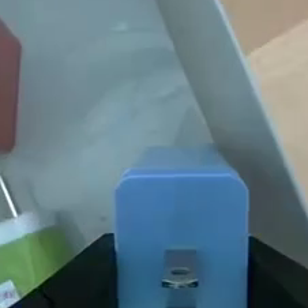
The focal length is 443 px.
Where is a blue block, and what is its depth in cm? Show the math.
Position in the image: (180, 223)
Edges: (117, 264), (247, 264)
Apparent size = 247 - 117 = 130 px
Real size ≈ 2.6 cm
Distance = focal length * real size / apparent size = 443 * 2.6 / 130 = 8.9 cm
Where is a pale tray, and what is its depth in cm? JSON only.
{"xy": [241, 78], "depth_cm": 11.4}
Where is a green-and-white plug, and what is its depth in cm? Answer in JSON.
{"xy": [8, 267], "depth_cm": 13.2}
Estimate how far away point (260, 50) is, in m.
0.17
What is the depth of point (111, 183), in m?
0.17
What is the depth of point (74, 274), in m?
0.08
